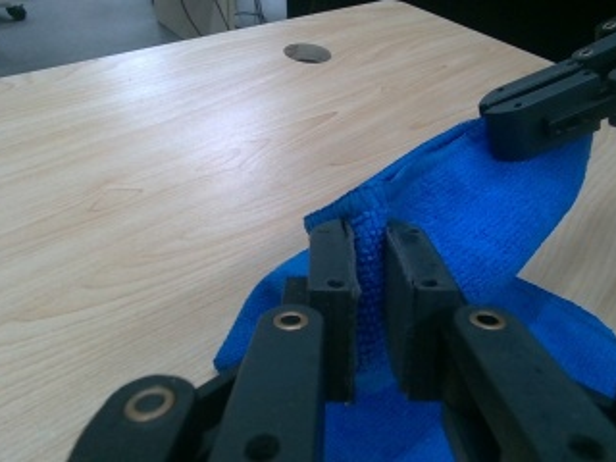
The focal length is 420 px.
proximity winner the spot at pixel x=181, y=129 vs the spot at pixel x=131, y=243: spot at pixel x=131, y=243
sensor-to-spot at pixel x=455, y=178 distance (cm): 14.8
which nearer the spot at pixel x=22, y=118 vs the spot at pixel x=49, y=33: spot at pixel x=22, y=118
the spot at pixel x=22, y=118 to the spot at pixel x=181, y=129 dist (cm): 11.1
